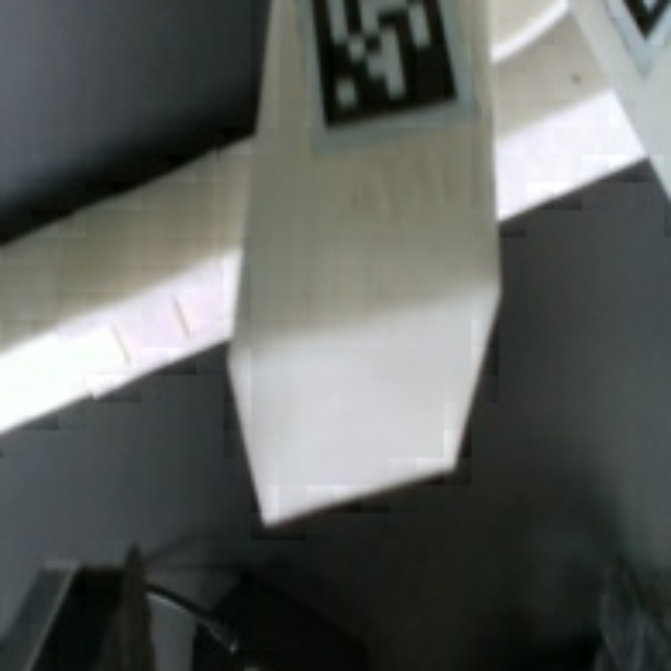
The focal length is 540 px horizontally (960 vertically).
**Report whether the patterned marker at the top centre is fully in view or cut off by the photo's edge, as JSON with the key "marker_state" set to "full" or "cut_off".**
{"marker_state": "cut_off"}

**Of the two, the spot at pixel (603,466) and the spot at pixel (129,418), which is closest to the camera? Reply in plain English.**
The spot at pixel (129,418) is closest.

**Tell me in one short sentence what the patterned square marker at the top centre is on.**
The marker is on the large white block-like piece in the middle.

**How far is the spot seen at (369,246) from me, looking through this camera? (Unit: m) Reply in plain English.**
The depth is 0.073 metres.

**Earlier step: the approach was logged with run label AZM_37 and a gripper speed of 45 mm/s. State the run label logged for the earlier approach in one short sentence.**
The run label logged for the approach was AZM_37.

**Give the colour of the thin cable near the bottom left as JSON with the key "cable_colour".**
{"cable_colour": "black"}

